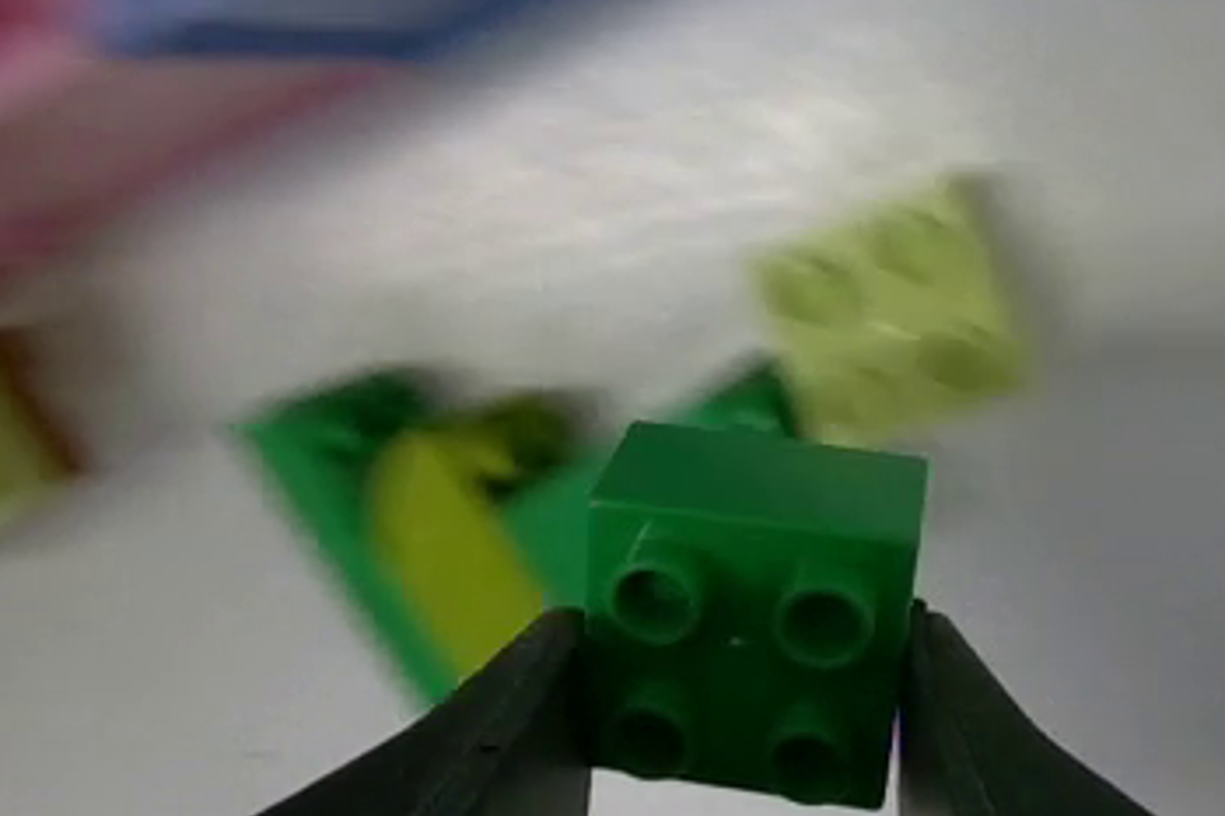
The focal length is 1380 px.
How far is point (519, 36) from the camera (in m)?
0.210
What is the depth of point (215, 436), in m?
0.239
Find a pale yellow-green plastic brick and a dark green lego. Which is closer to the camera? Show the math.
Pale yellow-green plastic brick: at (887, 306), depth ≈ 18.8 cm
Dark green lego: at (747, 551), depth ≈ 12.6 cm
Compare the depths: 12.6 < 18.8
Closer to the camera: dark green lego
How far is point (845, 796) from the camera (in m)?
0.133
